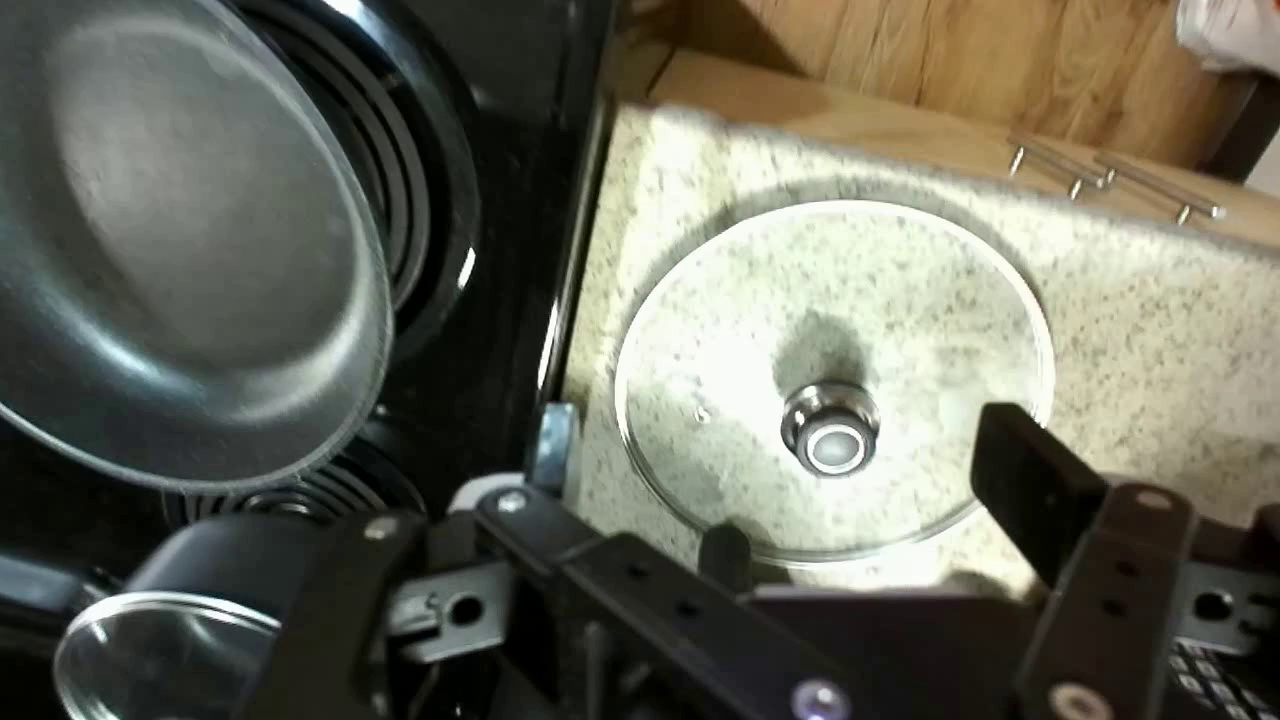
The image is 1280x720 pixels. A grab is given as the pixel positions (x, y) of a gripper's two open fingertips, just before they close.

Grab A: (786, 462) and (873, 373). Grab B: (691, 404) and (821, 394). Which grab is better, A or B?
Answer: A

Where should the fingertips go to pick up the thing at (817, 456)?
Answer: [[778, 463], [886, 381]]

